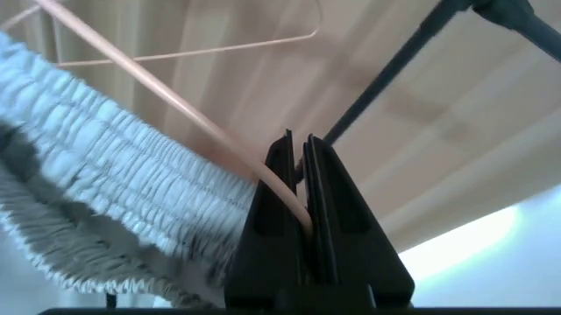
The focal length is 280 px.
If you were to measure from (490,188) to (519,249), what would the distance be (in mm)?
177

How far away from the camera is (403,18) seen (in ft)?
1.69

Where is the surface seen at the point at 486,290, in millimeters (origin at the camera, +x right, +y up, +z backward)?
(582, -371, -806)

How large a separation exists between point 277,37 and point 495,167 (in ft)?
1.94

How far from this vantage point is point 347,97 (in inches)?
26.04

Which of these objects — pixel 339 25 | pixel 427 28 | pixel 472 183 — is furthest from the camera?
pixel 472 183

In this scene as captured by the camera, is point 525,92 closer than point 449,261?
Yes

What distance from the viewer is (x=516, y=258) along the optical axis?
0.73 meters

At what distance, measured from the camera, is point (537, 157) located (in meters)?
0.62

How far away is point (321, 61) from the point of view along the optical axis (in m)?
0.59

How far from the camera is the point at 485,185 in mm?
717

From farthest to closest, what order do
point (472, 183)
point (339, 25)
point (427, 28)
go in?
point (472, 183) > point (339, 25) > point (427, 28)

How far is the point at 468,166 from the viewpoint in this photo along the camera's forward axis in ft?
2.33

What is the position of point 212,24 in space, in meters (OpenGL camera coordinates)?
(-0.130, 0.259, -0.545)

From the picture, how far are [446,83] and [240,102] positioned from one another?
46.7cm

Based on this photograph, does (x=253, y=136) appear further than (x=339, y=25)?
Yes

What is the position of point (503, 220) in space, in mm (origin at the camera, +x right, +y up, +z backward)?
(574, -157, -733)

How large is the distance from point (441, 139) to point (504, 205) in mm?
237

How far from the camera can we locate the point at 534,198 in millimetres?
669

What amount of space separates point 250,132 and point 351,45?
1.178 feet

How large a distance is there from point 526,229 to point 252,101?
0.74 metres

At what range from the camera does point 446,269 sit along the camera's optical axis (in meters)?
0.89
